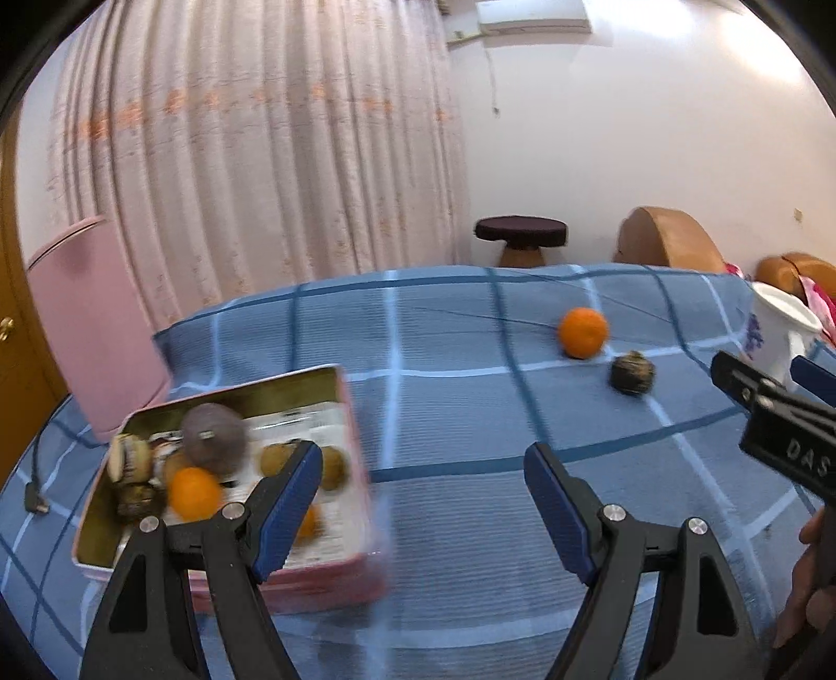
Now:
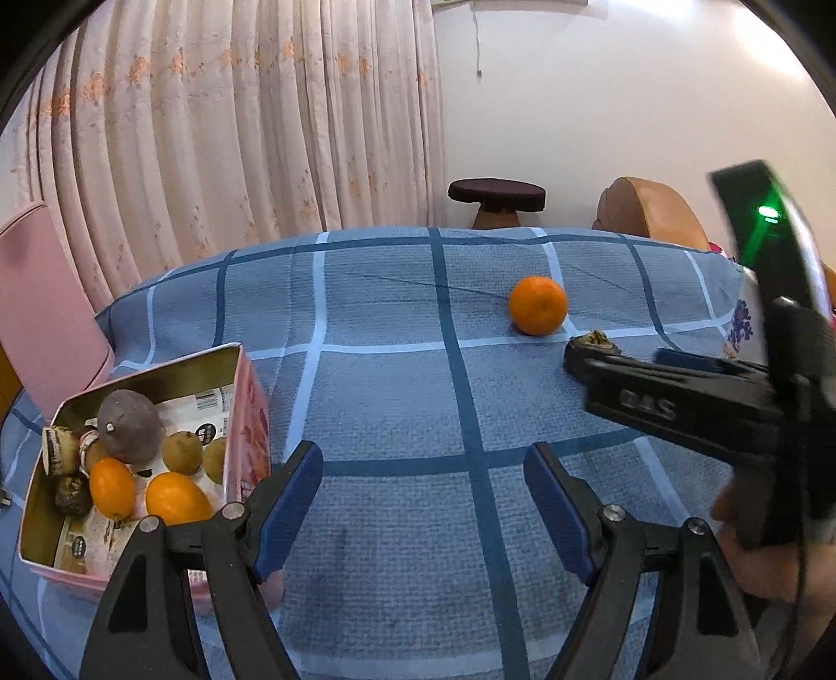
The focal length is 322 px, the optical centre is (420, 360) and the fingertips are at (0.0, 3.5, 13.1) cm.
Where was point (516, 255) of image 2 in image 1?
[561, 290]
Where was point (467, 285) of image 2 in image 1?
[522, 317]
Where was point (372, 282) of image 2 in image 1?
[440, 315]
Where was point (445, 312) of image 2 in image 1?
[505, 341]
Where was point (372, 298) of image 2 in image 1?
[442, 330]
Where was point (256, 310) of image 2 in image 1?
[331, 339]
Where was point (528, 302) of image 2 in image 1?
[575, 330]
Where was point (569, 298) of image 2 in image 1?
[608, 325]
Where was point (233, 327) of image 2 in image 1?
[310, 354]
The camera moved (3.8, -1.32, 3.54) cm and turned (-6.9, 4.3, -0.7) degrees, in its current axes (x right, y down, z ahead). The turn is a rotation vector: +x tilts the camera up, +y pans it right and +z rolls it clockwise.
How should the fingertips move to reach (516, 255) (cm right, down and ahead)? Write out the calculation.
Match in image 1: (561, 290)
Lens distortion: too large to triangulate
Depth by eye: about 27.0 cm
Right of the camera: about 8.6 cm
Down from the camera: about -9.5 cm
Offset = (right, down, depth) - fingertips = (8.6, -9.5, 27.0) - (0.0, 3.5, 13.1) = (8.6, -13.0, 13.9) cm
Between the fingers? no
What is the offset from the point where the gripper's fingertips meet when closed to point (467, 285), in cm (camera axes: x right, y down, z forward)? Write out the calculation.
Match in image 1: (522, 317)
Lens distortion: too large to triangulate
Depth by eye: about 26.8 cm
Right of the camera: about 4.0 cm
Down from the camera: about -6.4 cm
Offset = (right, down, depth) - fingertips = (4.0, -6.4, 26.8) - (0.0, 3.5, 13.1) = (4.0, -9.9, 13.7) cm
Between the fingers? no
